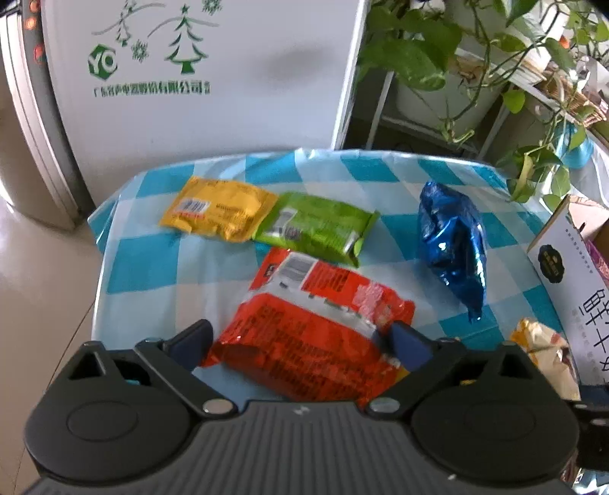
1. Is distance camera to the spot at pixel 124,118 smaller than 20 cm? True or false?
false
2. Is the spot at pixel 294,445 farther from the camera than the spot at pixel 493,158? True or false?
false
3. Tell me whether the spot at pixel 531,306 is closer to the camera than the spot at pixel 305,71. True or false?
true
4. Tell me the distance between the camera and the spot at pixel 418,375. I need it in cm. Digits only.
7.3
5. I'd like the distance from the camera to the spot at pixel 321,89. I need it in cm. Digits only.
25.7
